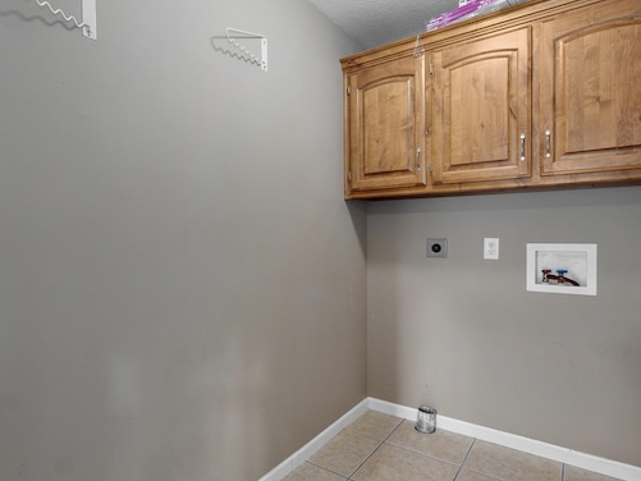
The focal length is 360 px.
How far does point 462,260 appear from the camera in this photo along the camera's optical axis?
232cm

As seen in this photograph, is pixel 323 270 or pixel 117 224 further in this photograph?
pixel 323 270

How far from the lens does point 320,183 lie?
2.14 meters

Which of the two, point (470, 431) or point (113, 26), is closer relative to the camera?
point (113, 26)

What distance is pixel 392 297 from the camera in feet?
8.39

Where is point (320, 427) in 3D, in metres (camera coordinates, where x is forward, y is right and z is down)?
(2.16, -0.01, 1.11)

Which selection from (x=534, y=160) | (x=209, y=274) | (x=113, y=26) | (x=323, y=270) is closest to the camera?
(x=113, y=26)

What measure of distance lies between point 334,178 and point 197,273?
1.15 meters

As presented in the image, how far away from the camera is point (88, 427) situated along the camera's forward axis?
1.06 metres

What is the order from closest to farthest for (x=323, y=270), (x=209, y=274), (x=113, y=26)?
(x=113, y=26) → (x=209, y=274) → (x=323, y=270)

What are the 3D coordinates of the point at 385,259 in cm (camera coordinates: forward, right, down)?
(257, 44, 13)

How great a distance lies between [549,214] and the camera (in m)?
2.07

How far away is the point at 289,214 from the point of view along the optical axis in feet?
6.24

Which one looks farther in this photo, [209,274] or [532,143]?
[532,143]

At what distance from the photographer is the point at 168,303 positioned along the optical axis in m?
1.30

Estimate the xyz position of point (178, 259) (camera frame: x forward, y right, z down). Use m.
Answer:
(1.33, -0.54, 0.07)

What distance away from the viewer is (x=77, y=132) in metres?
1.03

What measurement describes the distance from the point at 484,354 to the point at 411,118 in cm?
146

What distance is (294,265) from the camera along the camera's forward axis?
1947 mm

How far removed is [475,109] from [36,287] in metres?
1.99

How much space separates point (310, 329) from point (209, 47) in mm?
1481

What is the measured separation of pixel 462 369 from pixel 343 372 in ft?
2.41

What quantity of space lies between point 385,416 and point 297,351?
39.7 inches
